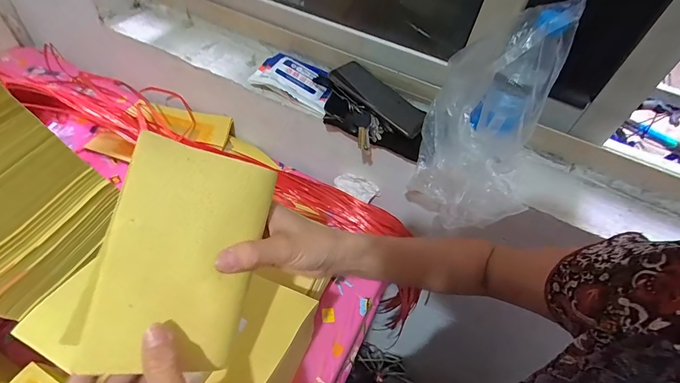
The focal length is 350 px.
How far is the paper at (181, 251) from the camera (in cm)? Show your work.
Edges: (207, 152), (136, 373)
Real size: about 17.4 cm
Apparent size = sqrt((207 - 136)^2 + (373 - 152)^2) = 232 px
Depth = focal length * real size / apparent size = 350 * 17.4 / 232 = 26.2 cm
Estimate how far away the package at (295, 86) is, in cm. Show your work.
Edges: (248, 78), (325, 113)
Real size: about 14.7 cm
Apparent size = sqrt((325 - 248)^2 + (113 - 78)^2) = 85 px
Depth = focal length * real size / apparent size = 350 * 14.7 / 85 = 60.5 cm
